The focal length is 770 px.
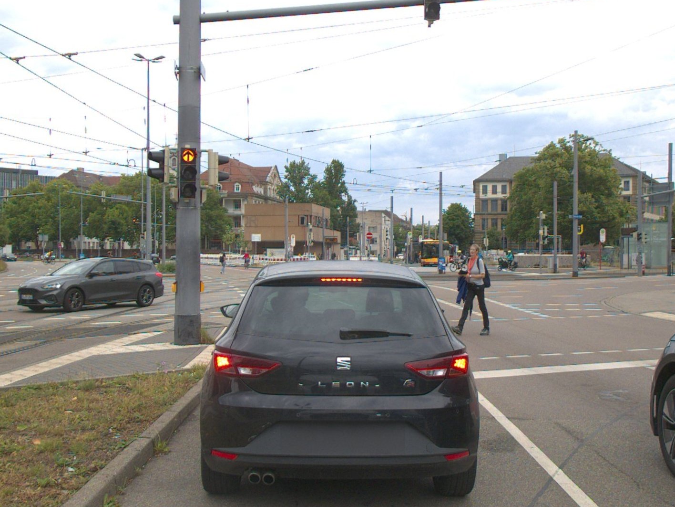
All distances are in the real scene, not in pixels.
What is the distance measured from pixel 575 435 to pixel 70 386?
17.1ft

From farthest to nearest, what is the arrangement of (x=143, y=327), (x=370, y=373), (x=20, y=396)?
(x=143, y=327) > (x=20, y=396) > (x=370, y=373)

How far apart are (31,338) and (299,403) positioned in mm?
11957

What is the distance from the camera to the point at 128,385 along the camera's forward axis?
8462 millimetres

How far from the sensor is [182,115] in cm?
1300

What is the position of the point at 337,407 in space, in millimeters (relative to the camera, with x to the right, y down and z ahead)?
(2, 799, 4185)

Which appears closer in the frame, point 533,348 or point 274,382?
point 274,382

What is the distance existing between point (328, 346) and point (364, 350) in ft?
0.74

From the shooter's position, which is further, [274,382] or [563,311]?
[563,311]

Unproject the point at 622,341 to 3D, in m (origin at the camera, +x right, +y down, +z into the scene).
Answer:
(5.49, 1.62, 14.82)

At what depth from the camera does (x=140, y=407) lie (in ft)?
22.8

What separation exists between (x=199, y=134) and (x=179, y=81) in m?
0.97

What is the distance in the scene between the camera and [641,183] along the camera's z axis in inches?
2123

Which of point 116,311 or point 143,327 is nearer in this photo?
point 143,327

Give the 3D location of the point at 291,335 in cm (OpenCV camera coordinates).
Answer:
(-26, 44, 438)

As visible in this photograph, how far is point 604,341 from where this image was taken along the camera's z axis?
1495 cm

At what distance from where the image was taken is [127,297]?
23.3 meters

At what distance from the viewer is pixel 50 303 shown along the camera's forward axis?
21759mm

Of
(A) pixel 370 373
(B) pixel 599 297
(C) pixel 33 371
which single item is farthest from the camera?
(B) pixel 599 297

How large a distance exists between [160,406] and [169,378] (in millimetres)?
1733

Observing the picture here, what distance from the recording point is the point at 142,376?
29.4ft

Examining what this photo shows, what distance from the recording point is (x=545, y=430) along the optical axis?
22.6 feet

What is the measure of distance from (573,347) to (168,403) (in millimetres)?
8559
